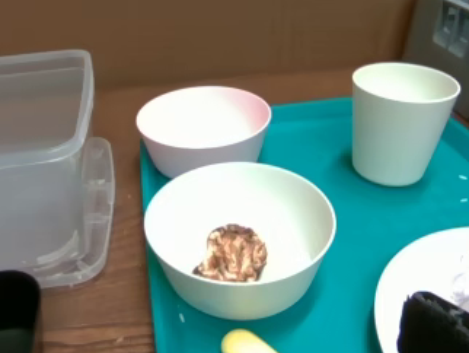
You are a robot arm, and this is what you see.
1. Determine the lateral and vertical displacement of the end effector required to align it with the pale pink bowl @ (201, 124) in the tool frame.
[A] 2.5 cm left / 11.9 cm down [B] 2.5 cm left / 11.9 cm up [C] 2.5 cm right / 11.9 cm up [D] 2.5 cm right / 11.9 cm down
D
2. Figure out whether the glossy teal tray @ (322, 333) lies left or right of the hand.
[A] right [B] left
A
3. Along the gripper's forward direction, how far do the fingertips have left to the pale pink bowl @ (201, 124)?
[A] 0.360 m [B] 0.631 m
A
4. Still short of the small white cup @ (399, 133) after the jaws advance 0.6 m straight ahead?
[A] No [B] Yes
A
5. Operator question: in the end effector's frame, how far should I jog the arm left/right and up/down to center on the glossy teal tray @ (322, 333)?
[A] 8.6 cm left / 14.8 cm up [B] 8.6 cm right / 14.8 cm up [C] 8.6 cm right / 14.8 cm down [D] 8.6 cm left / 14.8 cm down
C
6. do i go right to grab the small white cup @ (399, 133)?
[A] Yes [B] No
A
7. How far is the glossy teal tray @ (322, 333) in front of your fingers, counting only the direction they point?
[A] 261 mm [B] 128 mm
B
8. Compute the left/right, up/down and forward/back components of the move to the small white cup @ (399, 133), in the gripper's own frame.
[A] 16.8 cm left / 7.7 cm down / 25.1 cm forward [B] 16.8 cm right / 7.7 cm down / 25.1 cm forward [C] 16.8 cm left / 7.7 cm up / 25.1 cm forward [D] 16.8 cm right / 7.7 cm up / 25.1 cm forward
B
